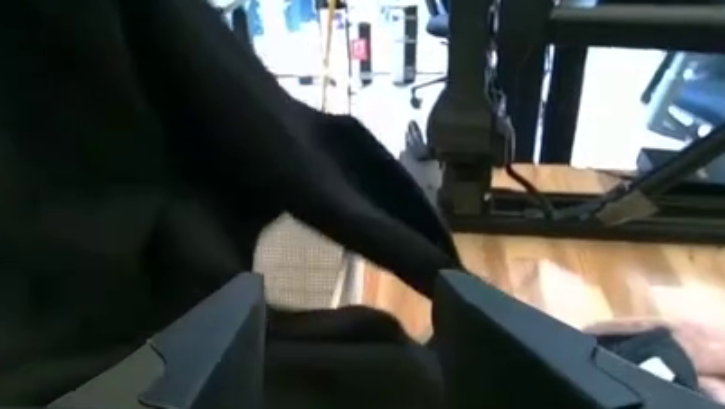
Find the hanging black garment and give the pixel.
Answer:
[62,142]

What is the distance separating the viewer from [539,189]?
0.823 m

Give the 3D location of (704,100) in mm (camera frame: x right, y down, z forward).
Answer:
(1076, -332, 2011)

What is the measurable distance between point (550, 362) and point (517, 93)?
1.048 metres

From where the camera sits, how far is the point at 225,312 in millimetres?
84

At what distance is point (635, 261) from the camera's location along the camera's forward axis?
0.693 metres

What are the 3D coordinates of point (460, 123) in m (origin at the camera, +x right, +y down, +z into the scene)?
(0.097, -0.082, 0.613)

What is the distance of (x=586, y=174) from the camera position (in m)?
0.858

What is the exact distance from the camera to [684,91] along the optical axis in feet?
6.722

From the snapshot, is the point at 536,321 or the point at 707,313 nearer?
the point at 536,321

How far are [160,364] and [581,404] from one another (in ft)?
0.152

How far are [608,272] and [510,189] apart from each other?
0.181 metres

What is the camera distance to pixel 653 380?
0.068m

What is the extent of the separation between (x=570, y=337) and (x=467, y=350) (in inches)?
0.64

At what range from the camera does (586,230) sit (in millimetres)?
729

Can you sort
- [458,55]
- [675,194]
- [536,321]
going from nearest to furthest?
[536,321] → [458,55] → [675,194]

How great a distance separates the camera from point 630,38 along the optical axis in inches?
37.74
